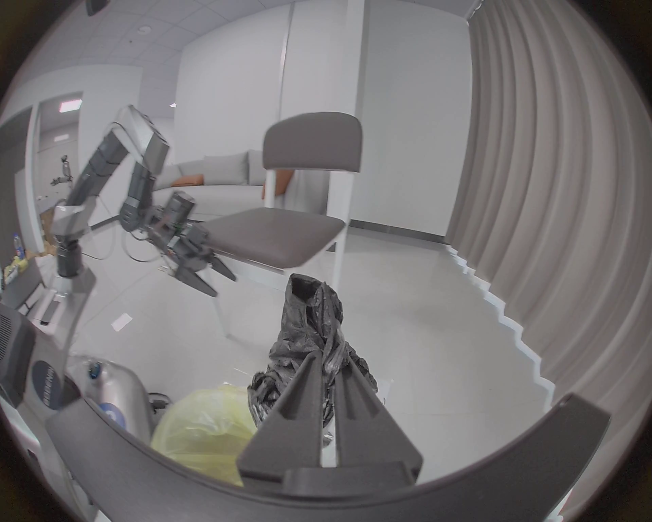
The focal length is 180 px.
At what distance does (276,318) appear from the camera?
0.727 meters
